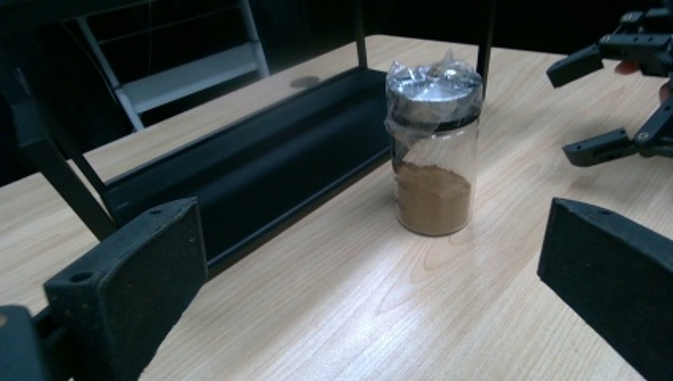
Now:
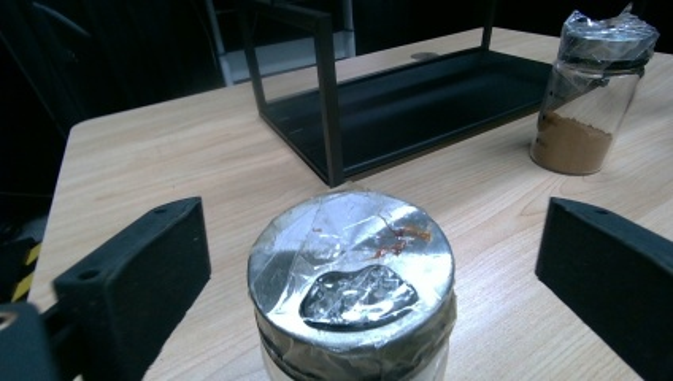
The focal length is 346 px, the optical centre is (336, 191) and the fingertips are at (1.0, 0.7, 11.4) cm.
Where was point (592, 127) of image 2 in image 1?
[453, 173]
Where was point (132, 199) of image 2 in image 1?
out of view
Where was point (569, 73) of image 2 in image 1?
[401, 136]
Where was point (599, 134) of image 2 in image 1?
[455, 187]
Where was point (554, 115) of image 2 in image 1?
[407, 169]
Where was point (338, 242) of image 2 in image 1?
out of view
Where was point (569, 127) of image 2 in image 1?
[421, 189]
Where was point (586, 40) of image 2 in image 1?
[408, 101]
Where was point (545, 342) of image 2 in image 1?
out of view
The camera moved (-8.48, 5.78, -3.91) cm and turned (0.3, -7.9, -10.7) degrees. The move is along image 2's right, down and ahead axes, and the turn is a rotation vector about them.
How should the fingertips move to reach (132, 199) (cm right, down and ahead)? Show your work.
In image 1: out of view, so can't triangulate
Depth ~ 27.2 cm
Right of the camera ~ -16.2 cm
Down from the camera ~ 0.6 cm
From the fingertips = (right, down, depth) - fingertips = (-16.2, 0.6, 27.2) - (1.0, 0.7, 11.4) = (-17.2, -0.1, 15.8) cm
If I closed now, would that point be between the fingertips? no
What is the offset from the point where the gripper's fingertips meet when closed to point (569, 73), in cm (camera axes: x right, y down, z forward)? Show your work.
In image 1: (401, 136)
Lens distortion: small
With the camera's turn undone = (401, 136) rotated by (-0.3, 7.9, 10.7) degrees = (461, 154)
Disparity in x = 461 - 569 = -108 px
Pixels from centre = 461 - 336 = 125 px
Depth = (focal length * move right - pixels from centre * move ahead) / disparity = (346 * (-8.48) - 125 * (-3.91)) / (-108) = (-2934.08 - (-488.75)) / (-108) = -2445.33 / (-108) = 22.6 cm
Right of the camera ~ 15.4 cm
Down from the camera ~ -7.8 cm
From the fingertips = (right, down, depth) - fingertips = (15.4, -7.8, 22.6) - (1.0, 0.7, 11.4) = (14.4, -8.5, 11.2) cm
If I closed now, would that point be between the fingertips? no
